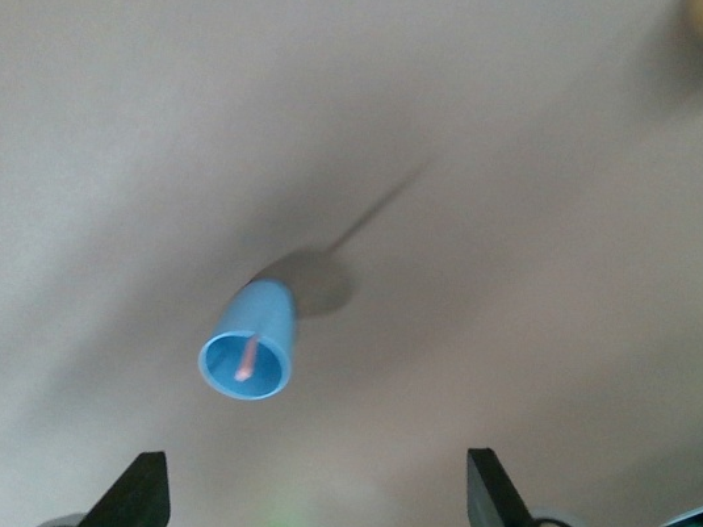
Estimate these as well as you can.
How far is the spot at <279, 480> from where the picture was taken? 26.7 in
Tell me the distance from the camera to the spot at <95, 270>. 19.9 in
How far away does the spot at <19, 24> sit from the point where this was shot? 15.5 in
Length of the straight line joining the cup seen at <247, 342> and the spot at <325, 24>? 10.3 in
The spot at <224, 433> nearer to the lens than the spot at <325, 24>? no
How far from the camera would you say the cup seen at <247, 342> is? 16.8 in
In this picture, how far from the camera is the spot at <446, 160>? 17.4 in
What's the camera depth reading for the spot at <256, 513>? 28.4 in
